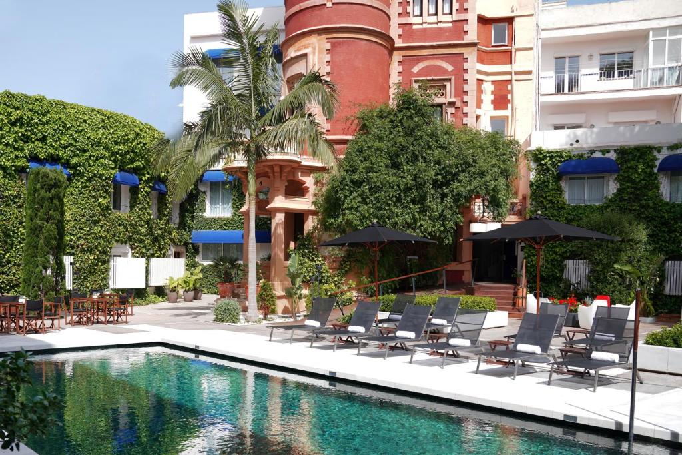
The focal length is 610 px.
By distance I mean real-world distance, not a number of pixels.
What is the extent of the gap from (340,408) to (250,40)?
13189 mm

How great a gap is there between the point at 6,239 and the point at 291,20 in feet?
46.5

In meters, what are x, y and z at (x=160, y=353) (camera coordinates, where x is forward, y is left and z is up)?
(13.98, 4.10, -2.86)

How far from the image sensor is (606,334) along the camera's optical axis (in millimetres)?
10664

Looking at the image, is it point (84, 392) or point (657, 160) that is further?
point (657, 160)

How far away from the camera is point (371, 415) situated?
342 inches

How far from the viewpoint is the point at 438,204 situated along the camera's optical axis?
2102 centimetres

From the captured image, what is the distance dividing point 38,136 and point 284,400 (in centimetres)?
1784

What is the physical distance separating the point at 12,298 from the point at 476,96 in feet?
64.9

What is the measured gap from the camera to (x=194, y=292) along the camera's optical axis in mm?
29406

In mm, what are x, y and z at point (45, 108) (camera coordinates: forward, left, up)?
(23000, 11054, 4461)

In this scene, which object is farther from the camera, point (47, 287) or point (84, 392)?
point (47, 287)

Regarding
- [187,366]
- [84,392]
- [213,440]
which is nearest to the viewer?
[213,440]

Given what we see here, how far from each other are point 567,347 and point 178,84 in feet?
42.6

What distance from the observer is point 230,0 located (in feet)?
60.6

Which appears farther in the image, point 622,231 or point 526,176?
point 526,176

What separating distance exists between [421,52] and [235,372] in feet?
62.7

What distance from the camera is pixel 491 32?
94.2ft

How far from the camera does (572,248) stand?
73.3 ft

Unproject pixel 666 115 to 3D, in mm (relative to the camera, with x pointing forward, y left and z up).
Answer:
(26016, -13772, 4736)

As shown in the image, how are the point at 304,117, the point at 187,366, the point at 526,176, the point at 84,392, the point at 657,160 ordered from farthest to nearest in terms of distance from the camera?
the point at 526,176 → the point at 657,160 → the point at 304,117 → the point at 187,366 → the point at 84,392

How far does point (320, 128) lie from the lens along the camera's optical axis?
2223 cm

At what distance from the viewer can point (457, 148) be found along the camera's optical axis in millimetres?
21562
